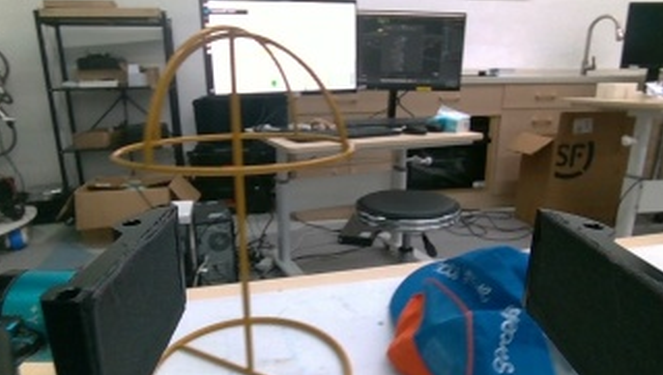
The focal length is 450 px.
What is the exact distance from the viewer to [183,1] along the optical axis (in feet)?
9.483

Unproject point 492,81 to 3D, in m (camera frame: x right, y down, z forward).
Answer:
(0.967, -0.637, 2.794)

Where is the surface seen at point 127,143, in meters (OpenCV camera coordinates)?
(-1.286, -0.274, 2.773)

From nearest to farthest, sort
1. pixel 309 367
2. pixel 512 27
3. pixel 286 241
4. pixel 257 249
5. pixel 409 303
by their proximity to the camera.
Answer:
1. pixel 309 367
2. pixel 409 303
3. pixel 286 241
4. pixel 257 249
5. pixel 512 27

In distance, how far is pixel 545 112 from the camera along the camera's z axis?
114.21 inches

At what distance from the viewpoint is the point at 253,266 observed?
6.641ft

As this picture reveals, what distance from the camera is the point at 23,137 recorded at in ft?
9.262

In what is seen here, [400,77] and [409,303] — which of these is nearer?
[409,303]

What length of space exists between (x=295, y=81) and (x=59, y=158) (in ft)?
5.647

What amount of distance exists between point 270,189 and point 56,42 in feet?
5.346

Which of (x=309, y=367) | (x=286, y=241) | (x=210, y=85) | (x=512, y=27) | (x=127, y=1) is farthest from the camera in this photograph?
(x=512, y=27)

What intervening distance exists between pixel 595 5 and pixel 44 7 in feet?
12.145

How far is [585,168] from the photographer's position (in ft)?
8.245

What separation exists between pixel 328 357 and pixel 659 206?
2276mm

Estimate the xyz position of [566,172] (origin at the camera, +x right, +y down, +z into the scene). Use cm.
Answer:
(127.3, -7.6, 249.8)

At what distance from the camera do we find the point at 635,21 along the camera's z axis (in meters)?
2.671

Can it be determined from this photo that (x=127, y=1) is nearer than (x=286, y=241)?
No

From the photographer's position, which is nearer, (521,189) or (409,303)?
(409,303)

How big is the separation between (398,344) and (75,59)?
3.154 metres

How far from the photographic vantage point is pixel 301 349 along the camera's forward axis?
1.210ft

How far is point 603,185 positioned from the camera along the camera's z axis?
2.563 metres

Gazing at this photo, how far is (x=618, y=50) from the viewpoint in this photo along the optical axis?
3.505 m

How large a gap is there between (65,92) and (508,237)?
2863 millimetres
